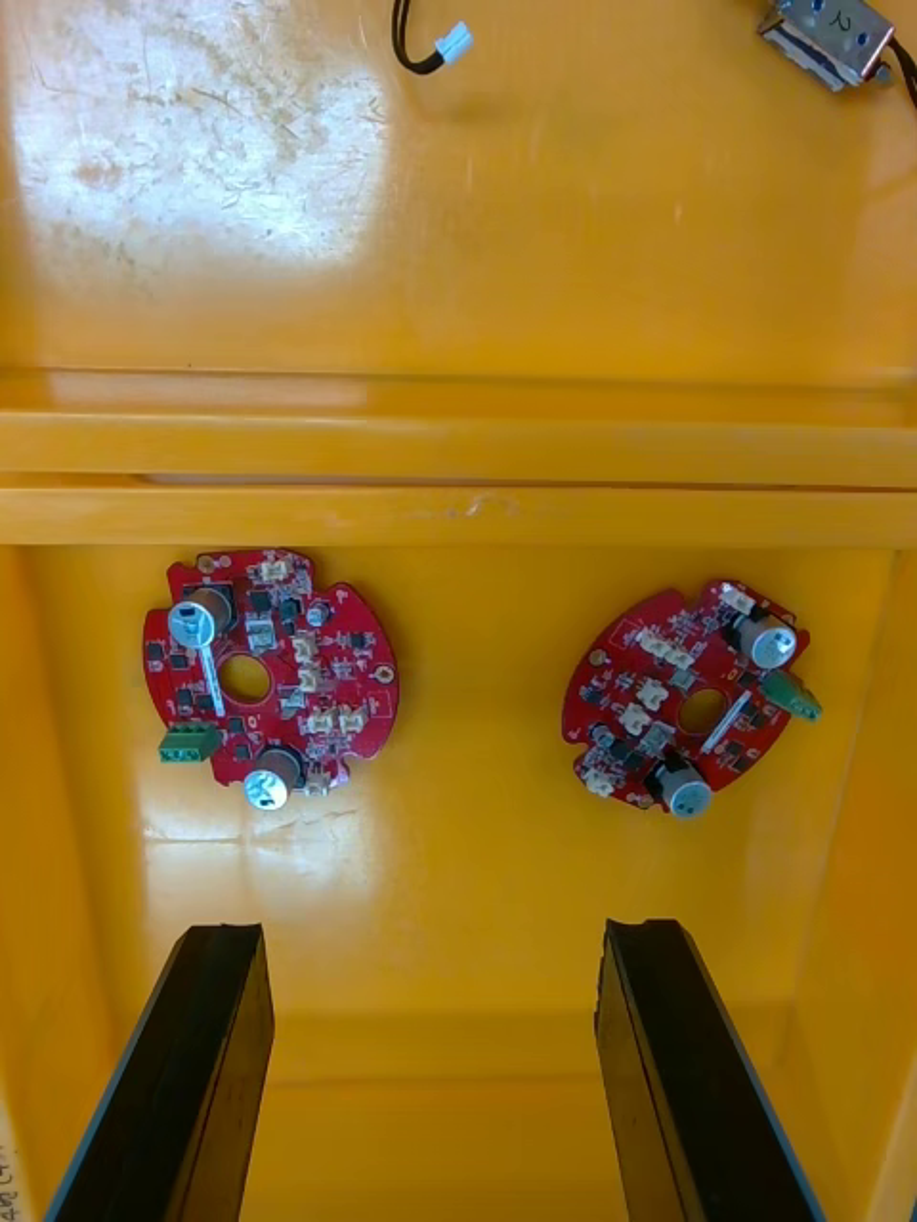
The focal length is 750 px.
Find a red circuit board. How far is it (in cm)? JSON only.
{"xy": [616, 673], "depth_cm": 25.7}
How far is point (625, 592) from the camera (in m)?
0.261
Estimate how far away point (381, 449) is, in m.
0.181
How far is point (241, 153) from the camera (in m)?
0.214
